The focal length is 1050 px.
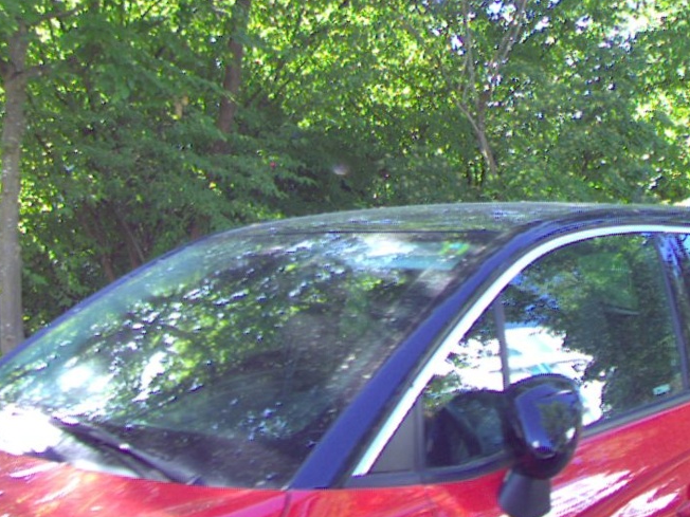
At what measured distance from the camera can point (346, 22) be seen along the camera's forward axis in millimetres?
12587

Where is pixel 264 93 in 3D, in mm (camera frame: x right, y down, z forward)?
(-911, -1752, 11510)

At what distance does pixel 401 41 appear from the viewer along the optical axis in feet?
42.4

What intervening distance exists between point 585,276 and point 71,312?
4.63ft

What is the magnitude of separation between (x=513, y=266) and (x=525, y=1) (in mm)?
9674

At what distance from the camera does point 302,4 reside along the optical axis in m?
11.4

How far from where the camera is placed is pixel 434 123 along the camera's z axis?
1129 cm

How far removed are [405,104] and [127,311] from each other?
1065 cm

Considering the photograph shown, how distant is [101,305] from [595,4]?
29.9 feet

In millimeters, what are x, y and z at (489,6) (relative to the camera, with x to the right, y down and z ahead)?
(1596, -2731, 12040)

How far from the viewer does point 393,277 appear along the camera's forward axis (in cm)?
241

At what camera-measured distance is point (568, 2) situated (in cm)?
1096

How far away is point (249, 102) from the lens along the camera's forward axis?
10.8m

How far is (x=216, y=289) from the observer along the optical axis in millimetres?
2612

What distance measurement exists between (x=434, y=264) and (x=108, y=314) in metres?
0.95

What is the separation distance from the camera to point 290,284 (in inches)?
98.3

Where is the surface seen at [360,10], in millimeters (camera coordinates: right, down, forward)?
(141, -2523, 11090)

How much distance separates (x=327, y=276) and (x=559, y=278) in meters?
0.54
